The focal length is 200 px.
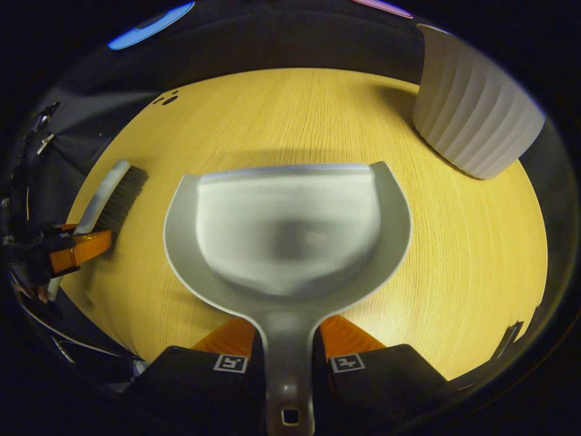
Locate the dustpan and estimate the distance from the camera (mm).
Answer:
(286, 230), 159 mm

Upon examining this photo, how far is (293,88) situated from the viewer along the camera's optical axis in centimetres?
25.0

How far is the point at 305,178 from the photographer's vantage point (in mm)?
166

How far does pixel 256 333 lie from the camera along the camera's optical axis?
0.09 metres

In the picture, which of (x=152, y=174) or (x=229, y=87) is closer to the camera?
(x=152, y=174)

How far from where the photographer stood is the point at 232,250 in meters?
0.16

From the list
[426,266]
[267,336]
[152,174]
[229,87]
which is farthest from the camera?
[229,87]

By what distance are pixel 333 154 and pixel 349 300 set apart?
0.531 ft

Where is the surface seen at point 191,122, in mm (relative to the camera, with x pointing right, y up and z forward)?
(-151, 168, 236)

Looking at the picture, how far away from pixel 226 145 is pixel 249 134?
0.03 metres

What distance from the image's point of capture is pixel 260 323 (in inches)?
3.88

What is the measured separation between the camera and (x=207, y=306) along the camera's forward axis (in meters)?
0.14

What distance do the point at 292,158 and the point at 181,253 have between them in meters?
0.15

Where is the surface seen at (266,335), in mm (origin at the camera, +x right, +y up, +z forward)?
(-13, -76, 91)

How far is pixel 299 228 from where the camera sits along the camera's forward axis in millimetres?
158

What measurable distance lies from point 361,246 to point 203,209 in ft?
0.48

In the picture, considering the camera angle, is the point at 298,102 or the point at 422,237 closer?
the point at 422,237

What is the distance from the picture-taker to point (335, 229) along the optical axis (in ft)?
0.51

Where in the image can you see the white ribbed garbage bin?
(471, 115)
